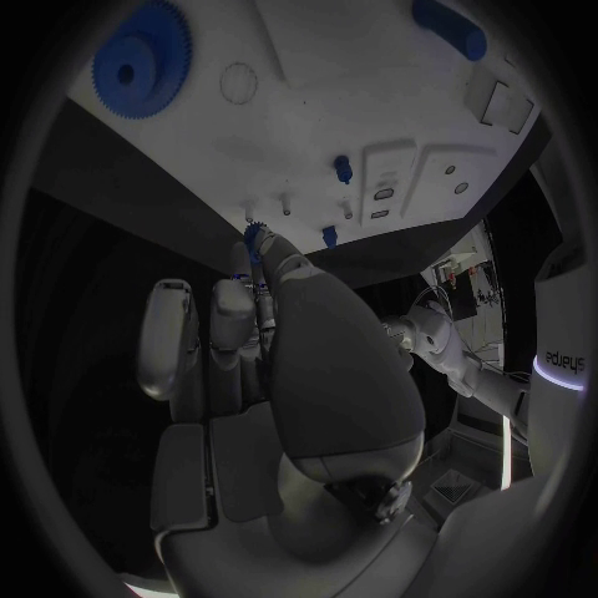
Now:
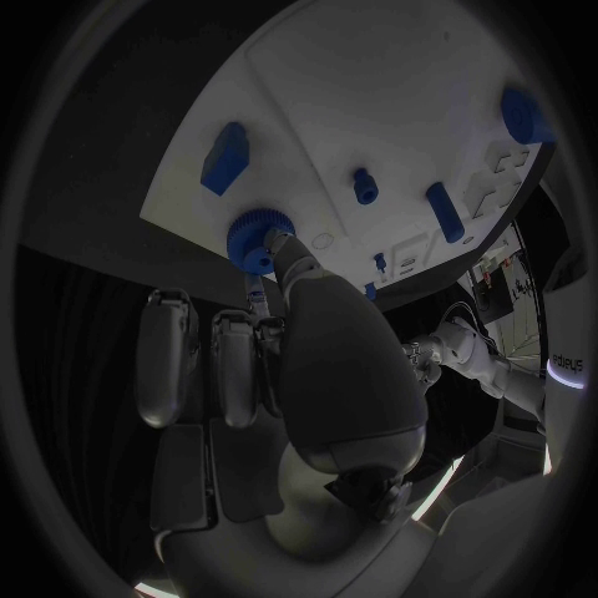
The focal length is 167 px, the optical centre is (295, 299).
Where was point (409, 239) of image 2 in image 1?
[388, 143]
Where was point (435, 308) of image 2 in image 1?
[399, 300]
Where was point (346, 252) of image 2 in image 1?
[287, 130]
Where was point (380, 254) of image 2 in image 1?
[344, 158]
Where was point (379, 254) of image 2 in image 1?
[342, 158]
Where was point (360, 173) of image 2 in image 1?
moved
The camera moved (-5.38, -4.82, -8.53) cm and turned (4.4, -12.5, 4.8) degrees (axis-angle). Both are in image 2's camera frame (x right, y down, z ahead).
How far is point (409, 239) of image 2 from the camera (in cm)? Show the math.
Same point in image 1: (388, 143)
Lens distortion: too large to triangulate
Depth: about 18.4 cm
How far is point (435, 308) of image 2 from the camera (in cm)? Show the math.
Same point in image 1: (399, 300)
Lens distortion: too large to triangulate
Depth: about 100.5 cm
